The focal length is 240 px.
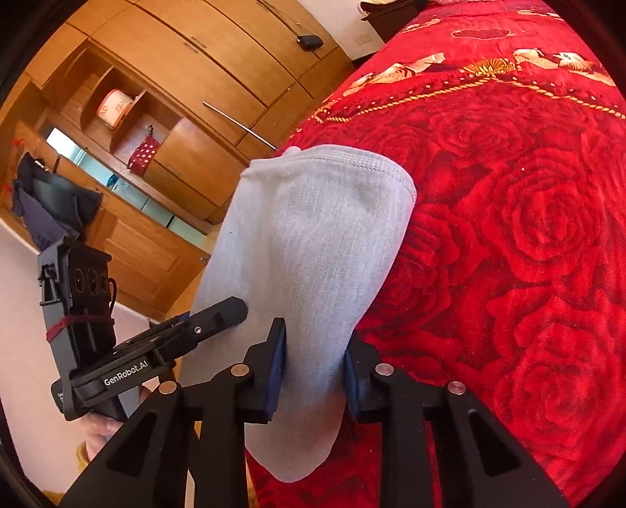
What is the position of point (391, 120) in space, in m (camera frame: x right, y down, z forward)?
(0.077, -0.139, 0.198)

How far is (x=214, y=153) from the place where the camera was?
1390 millimetres

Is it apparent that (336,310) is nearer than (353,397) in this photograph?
No

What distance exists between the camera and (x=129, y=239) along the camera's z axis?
1236 millimetres

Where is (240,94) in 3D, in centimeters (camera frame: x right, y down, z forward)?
(-50.1, -114.5, 129.3)

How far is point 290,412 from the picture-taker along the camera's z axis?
97 millimetres

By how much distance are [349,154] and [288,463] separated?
0.175 m

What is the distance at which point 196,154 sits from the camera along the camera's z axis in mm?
1342

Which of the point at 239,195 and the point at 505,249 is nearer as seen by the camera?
the point at 505,249

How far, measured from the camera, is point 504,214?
9.3 centimetres

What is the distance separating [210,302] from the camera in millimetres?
168

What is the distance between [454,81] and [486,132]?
0.378 feet

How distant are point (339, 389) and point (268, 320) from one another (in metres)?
0.055

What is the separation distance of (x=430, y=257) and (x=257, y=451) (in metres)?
0.146

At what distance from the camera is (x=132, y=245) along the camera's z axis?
1.270 m

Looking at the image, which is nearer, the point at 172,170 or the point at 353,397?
the point at 353,397

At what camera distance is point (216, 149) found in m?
1.382
